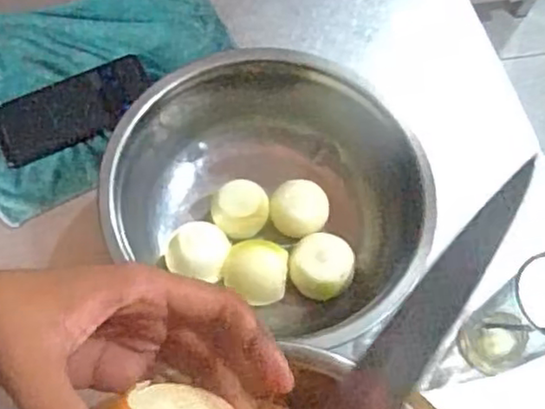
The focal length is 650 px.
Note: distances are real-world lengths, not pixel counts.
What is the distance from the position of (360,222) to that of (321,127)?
0.109 metres

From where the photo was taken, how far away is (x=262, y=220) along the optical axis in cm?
61.0

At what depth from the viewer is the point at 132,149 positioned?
57.0 cm

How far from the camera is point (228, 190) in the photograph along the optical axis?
61.1cm

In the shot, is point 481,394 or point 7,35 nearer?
point 481,394

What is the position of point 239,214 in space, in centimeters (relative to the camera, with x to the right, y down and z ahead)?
(-3.1, 0.9, 60.4)

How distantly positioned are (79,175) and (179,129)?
4.39 inches

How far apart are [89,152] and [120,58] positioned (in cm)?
11.7

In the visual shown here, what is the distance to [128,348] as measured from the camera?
1.151 feet

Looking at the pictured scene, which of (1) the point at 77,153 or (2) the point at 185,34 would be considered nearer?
(1) the point at 77,153

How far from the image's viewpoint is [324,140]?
2.178 ft

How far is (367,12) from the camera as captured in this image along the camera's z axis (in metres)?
0.784

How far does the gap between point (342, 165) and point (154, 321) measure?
0.377 metres

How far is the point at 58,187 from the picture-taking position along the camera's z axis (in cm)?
64.8

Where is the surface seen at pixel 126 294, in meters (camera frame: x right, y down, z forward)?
(-0.071, 0.043, 0.316)

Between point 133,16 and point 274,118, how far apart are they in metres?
0.224

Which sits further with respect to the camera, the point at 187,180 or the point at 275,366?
the point at 187,180

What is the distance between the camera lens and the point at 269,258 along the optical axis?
1.913 ft

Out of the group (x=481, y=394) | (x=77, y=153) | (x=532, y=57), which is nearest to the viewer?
(x=481, y=394)

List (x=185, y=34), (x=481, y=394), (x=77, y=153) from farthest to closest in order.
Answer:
(x=185, y=34) > (x=77, y=153) > (x=481, y=394)

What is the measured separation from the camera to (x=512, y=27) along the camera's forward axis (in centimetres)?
186.9

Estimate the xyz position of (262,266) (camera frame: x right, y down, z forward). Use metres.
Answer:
(-0.009, 0.055, 0.583)

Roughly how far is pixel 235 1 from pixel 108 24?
15.5 centimetres
